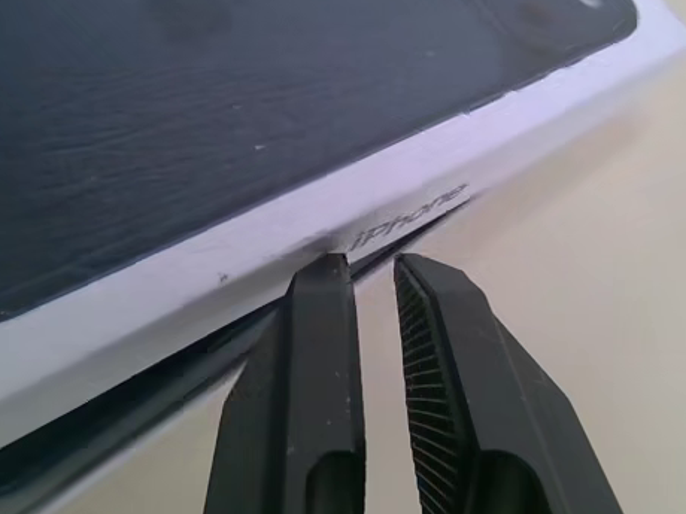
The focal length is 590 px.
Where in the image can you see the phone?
(58, 434)

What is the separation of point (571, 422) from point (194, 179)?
0.194ft

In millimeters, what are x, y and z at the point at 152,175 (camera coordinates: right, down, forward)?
(-28, -12, 84)

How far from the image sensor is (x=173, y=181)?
0.279 ft

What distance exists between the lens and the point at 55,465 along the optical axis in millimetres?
95

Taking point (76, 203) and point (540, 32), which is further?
point (540, 32)

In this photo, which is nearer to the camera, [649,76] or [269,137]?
[269,137]

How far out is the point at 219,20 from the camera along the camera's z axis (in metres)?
0.097

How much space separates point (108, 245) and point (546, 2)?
107 mm

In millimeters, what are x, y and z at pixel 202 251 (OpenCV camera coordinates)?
(-20, -1, 83)

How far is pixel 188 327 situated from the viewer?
88 mm

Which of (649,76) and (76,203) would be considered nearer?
(76,203)

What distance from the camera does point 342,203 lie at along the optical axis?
0.093 m

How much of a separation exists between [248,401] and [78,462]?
48 mm

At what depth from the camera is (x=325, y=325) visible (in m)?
0.073

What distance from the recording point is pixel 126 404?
0.100 metres

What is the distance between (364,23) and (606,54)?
0.058 metres

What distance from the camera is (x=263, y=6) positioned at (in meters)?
0.101
